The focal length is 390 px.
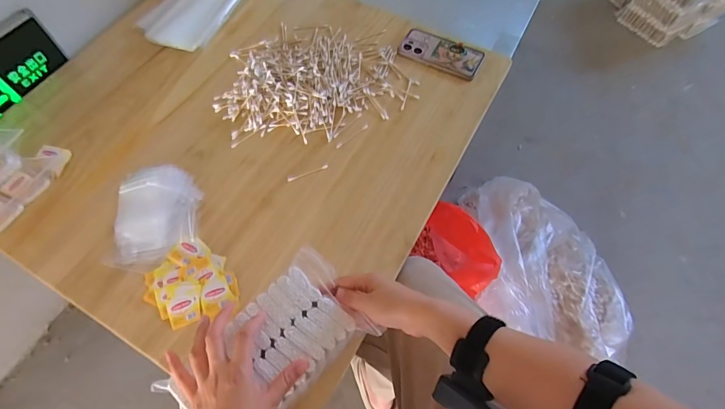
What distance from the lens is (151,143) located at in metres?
0.69

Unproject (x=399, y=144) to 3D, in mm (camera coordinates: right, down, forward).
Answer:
(66, -106, 684)

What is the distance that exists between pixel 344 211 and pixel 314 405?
27.8cm

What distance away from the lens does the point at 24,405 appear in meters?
0.94

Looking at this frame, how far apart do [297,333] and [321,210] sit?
0.21 metres

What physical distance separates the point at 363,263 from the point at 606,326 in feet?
2.24

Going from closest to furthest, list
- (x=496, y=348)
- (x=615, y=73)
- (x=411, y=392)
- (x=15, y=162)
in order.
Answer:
(x=496, y=348) < (x=411, y=392) < (x=15, y=162) < (x=615, y=73)

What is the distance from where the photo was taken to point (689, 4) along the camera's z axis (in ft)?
4.23

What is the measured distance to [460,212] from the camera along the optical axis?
0.85 meters

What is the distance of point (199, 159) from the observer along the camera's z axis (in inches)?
26.16

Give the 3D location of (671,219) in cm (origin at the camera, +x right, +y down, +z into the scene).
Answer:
(107.5, 5.0, 134.7)

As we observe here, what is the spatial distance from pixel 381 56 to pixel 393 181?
0.28m

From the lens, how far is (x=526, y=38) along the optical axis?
5.025 feet

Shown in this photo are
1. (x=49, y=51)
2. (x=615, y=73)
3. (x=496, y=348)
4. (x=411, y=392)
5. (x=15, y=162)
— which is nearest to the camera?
(x=496, y=348)

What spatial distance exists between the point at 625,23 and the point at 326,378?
1.75 m

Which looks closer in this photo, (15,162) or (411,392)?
(411,392)

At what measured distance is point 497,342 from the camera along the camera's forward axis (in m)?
0.36

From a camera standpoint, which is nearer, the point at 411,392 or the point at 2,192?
the point at 411,392

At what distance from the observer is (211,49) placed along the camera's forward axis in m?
0.77

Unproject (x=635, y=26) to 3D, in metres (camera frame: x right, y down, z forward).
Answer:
(1.048, -0.683, 1.488)

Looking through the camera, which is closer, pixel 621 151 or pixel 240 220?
pixel 240 220

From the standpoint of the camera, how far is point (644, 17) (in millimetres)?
1448

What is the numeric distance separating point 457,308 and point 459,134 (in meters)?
0.37
